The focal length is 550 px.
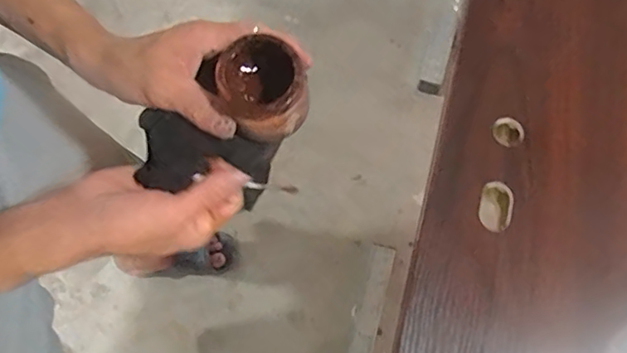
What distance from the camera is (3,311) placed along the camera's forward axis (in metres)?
0.65

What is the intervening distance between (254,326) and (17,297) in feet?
2.04

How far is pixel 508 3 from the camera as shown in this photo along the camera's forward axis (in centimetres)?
43.4

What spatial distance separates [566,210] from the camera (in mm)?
374

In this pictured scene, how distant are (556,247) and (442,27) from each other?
1133mm

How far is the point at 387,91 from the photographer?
137.0 cm

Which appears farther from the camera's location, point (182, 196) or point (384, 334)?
point (384, 334)

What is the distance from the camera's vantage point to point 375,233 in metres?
1.24

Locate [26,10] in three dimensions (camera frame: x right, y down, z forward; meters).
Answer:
(-0.211, -0.122, 0.405)

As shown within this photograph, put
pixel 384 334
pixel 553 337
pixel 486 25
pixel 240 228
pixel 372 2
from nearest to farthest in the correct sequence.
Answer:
pixel 553 337 → pixel 486 25 → pixel 384 334 → pixel 240 228 → pixel 372 2

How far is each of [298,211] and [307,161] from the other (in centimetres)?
13.0

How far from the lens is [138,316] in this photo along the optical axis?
125.0 cm

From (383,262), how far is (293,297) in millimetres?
217

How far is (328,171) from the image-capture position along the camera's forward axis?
130.8 centimetres

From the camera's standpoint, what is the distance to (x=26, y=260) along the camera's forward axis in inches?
14.33

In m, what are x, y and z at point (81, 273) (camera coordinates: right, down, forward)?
(-0.542, 0.228, 1.288)

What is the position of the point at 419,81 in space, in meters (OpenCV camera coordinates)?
(0.258, -0.232, 1.347)

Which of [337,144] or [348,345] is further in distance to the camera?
[337,144]

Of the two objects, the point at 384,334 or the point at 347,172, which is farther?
the point at 347,172

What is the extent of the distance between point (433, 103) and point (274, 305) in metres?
0.60

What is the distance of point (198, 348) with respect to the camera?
1.21m

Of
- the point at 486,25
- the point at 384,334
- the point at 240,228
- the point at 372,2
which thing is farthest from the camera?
the point at 372,2

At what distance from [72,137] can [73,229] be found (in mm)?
353
